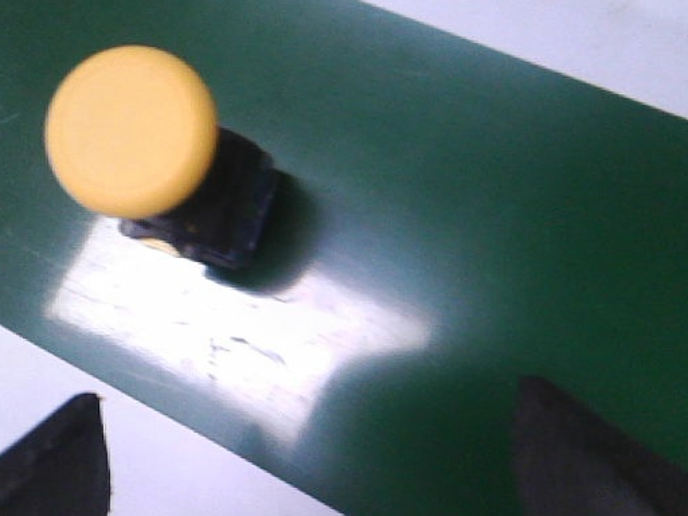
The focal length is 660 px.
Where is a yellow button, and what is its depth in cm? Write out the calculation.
Position in the image: (129, 124)
Opposite edges: (107, 214), (154, 49)
Size in pixels = √((154 − 107)² + (214 − 49)²) = 172 px
Physical size ≈ 3.5 cm
Depth = focal length × physical size / size in pixels = 660 × 3.5 / 172 = 13.4 cm
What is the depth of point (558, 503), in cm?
9.9
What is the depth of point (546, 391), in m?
0.109
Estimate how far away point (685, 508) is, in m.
0.074
